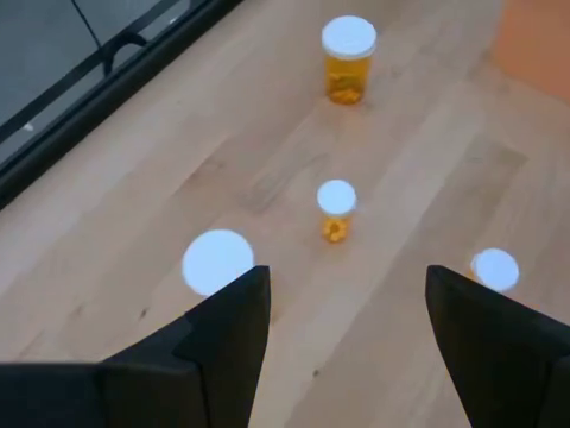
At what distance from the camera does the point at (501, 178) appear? 31.8 centimeters from the camera.
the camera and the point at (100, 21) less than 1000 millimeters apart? no
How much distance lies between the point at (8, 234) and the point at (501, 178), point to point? Around 42.4 centimeters.
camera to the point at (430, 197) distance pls Maybe 31.8 centimeters.
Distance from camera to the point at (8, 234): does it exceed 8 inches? yes
